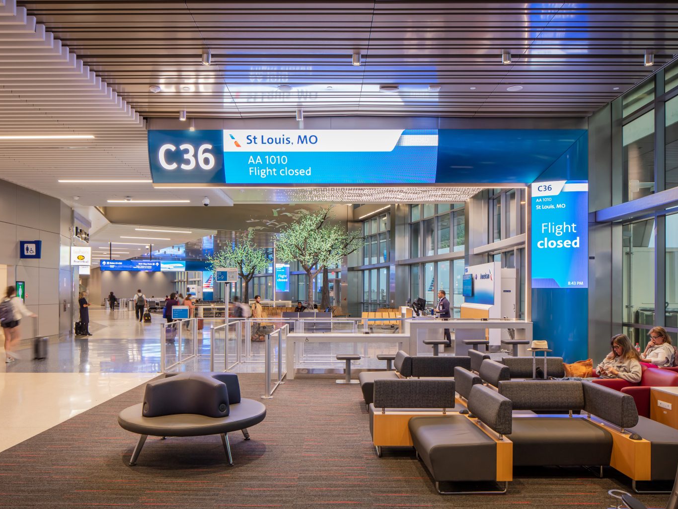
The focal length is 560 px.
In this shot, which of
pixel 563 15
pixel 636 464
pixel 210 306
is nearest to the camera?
pixel 636 464

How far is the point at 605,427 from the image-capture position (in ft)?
14.7

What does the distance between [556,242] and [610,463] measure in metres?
5.23

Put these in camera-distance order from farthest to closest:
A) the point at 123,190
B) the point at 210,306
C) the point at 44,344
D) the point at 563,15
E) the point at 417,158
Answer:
the point at 210,306 → the point at 123,190 → the point at 44,344 → the point at 417,158 → the point at 563,15

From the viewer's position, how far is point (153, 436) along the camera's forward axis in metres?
5.45

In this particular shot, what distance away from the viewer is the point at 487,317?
12815 millimetres

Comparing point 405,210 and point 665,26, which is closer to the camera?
point 665,26

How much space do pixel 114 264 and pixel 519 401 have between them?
33687mm

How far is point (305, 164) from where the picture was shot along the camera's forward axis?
27.9 feet

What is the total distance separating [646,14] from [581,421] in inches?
157

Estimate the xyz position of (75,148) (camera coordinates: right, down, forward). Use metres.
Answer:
(-4.59, -1.85, 9.66)

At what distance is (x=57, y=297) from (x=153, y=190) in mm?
5256

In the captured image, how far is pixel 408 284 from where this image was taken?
74.3 feet

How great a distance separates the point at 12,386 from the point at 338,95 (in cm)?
631

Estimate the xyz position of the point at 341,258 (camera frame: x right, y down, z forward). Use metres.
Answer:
(0.14, 0.17, 26.16)

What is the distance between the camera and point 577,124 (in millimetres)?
8907

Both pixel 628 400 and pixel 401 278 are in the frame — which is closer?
pixel 628 400

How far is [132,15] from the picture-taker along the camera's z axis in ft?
17.8

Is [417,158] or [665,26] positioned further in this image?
[417,158]

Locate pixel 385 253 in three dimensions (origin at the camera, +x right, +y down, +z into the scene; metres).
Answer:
(2.04, -0.06, 24.47)

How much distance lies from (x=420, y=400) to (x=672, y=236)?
5.43 metres

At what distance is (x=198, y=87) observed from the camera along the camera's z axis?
7.41 m

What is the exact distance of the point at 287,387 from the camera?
8161 mm
